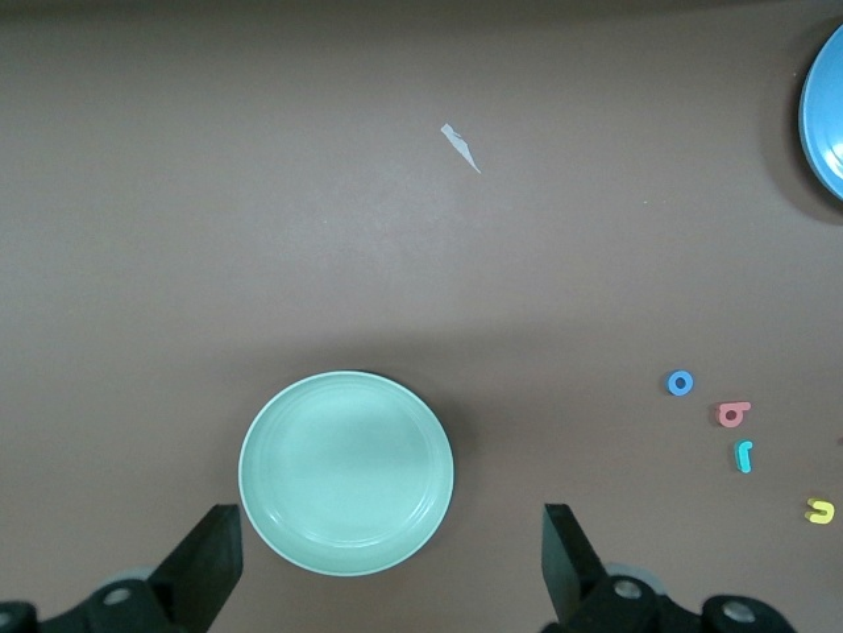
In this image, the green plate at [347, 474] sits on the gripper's left.
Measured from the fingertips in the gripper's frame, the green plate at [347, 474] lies 2.6 inches to the left, 4.5 inches down and 12.6 inches forward.
